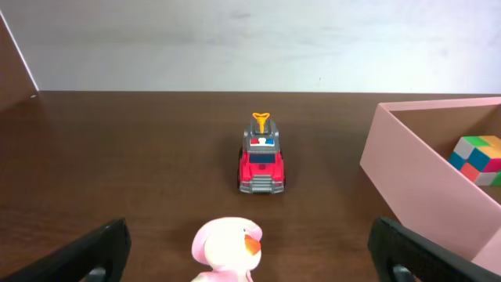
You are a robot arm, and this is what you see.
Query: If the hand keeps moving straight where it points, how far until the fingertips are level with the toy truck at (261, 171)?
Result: approximately 20.4 cm
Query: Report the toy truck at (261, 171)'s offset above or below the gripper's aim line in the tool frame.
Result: 10.5 cm down
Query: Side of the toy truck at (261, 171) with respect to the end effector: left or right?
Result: right
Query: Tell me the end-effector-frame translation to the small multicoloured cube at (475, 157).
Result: 30.4 cm right, 9.6 cm down and 22.7 cm forward
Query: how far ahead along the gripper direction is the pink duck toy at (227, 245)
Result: approximately 9.4 cm
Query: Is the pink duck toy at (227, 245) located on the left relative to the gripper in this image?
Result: yes
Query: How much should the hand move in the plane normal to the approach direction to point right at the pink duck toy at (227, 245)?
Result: 2.1 cm left and 11.3 cm down
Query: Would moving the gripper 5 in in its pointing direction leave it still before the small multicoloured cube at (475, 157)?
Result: yes
